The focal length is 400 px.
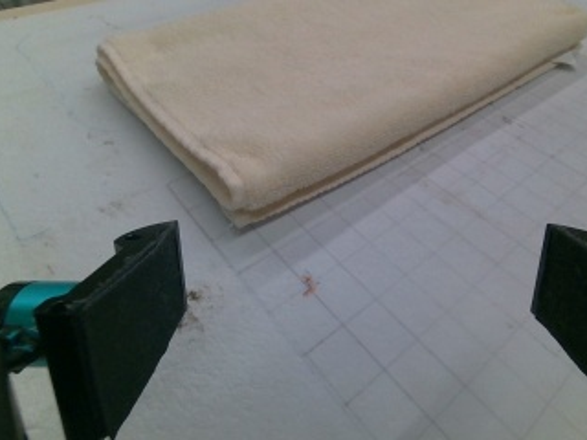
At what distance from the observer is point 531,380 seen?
0.147 metres

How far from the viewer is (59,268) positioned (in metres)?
0.182

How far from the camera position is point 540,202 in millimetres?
210

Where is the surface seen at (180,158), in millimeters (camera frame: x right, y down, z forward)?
(-57, -31, 206)

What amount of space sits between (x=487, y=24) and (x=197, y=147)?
0.256 meters

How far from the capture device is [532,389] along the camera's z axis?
0.476 ft

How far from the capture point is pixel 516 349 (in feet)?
0.510

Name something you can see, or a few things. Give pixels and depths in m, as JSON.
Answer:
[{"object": "towel", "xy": [343, 87], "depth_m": 0.238}]

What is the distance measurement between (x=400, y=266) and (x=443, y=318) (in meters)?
0.030

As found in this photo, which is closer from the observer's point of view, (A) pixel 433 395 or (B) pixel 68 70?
(A) pixel 433 395

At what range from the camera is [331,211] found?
0.674ft

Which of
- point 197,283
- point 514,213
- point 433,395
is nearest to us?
point 433,395

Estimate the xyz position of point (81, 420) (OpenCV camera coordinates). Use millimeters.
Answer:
(-33, 31, 64)

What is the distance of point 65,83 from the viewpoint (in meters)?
0.284

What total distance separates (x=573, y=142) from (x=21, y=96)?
0.364 metres

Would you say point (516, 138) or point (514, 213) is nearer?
point (514, 213)

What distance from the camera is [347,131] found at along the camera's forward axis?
204 millimetres

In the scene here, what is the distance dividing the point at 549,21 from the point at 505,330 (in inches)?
10.83
